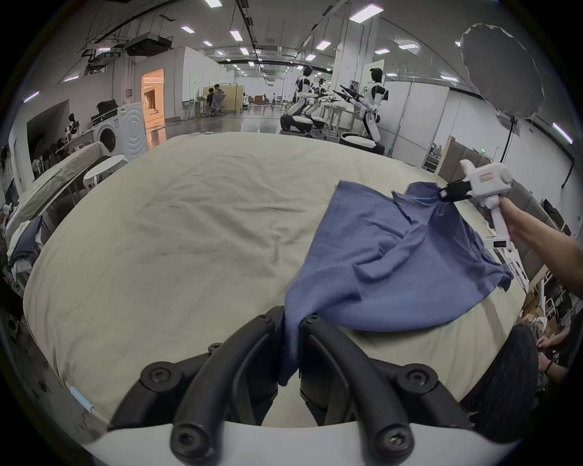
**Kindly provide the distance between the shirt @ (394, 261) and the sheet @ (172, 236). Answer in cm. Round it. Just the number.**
35

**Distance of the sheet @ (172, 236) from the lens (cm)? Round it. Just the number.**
24

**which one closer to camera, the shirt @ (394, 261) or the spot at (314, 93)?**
shirt @ (394, 261)

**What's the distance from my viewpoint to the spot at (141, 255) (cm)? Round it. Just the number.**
20

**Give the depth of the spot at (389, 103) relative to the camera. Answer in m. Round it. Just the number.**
2.75

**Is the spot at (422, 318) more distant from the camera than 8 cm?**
yes

